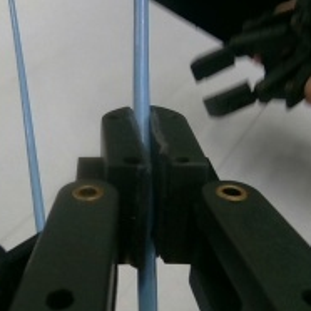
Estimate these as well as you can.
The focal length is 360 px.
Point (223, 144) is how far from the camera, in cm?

approx. 38.9 cm

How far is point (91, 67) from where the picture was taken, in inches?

approx. 15.8 in

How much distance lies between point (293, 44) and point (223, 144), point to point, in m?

approx. 0.115 m

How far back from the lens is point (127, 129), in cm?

approx. 10.4 cm

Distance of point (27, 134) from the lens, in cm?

approx. 31.5 cm

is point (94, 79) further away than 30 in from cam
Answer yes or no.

no

